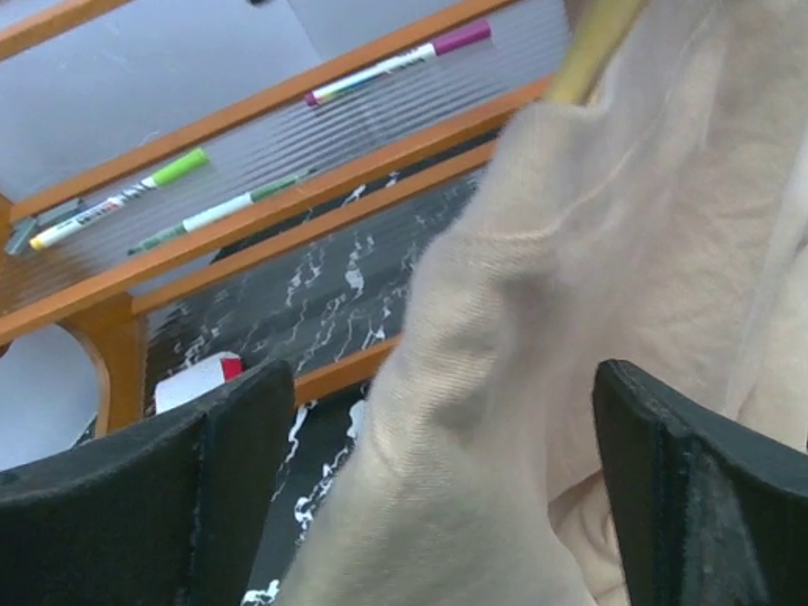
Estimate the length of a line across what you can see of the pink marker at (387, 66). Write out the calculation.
Actual span ≈ 14.1 cm
Edge pixels: (307, 99), (489, 26)
Span in pixels = √((489 - 307)² + (99 - 26)²) = 196 px
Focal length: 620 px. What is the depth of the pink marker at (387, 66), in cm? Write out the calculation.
Depth = focal length × actual span / span in pixels = 620 × 14.1 / 196 = 44.6 cm
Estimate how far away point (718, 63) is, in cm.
16.1
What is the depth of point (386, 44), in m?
0.458
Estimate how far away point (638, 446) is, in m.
0.111
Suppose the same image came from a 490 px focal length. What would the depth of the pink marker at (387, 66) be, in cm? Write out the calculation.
Depth = focal length × actual span / span in pixels = 490 × 14.1 / 196 = 35.2 cm
